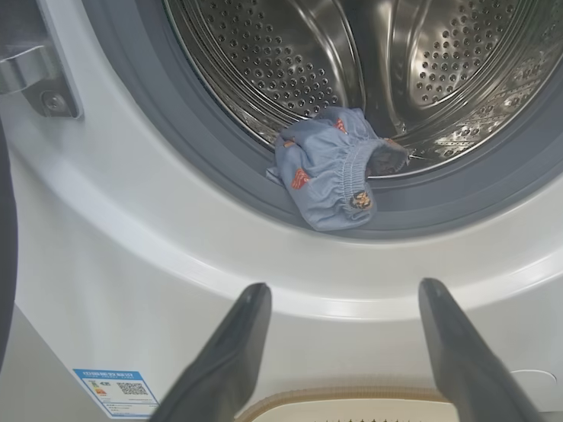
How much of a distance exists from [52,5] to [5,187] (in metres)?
0.097

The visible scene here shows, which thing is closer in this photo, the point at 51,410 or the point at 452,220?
the point at 452,220

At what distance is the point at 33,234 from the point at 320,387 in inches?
11.12

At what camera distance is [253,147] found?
1.038 ft

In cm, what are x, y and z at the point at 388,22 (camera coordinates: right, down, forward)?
(14.4, -25.8, 49.7)

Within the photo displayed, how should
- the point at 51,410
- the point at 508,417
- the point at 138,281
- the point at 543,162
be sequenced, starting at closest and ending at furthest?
1. the point at 508,417
2. the point at 543,162
3. the point at 138,281
4. the point at 51,410

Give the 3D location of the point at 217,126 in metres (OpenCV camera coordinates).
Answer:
(-0.044, -0.060, 0.281)

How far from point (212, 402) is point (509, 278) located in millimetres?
295

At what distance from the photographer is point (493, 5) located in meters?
0.479

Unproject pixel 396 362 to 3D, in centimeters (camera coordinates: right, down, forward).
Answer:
(11.1, 14.9, 35.0)

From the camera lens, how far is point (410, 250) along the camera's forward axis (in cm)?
29.0

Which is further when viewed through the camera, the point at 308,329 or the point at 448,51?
the point at 448,51

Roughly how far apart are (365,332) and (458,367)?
27.2 centimetres

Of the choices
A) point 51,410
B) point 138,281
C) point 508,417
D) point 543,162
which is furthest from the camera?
point 51,410

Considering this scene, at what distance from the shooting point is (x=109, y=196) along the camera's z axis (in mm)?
284

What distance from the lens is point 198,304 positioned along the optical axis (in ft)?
1.046

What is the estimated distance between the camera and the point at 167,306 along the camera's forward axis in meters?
0.322

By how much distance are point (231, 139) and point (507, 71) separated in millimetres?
441

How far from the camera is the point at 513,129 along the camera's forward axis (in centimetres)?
28.2

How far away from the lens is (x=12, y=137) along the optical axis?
25.1cm

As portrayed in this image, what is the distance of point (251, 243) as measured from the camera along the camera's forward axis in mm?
302

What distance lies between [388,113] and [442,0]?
0.574 feet

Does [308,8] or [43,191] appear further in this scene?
[308,8]
